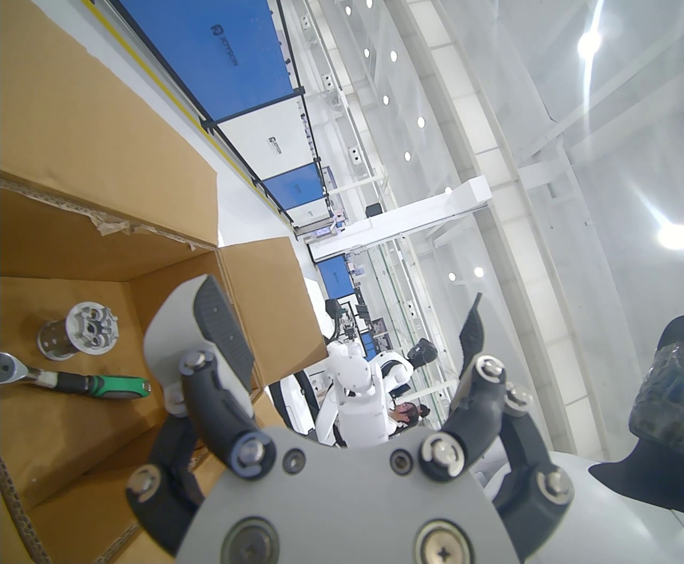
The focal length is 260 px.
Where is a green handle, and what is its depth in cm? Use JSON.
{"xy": [100, 386], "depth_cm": 27.3}
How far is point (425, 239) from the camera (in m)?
7.253
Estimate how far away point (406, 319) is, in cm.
726.6
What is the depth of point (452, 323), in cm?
703.7
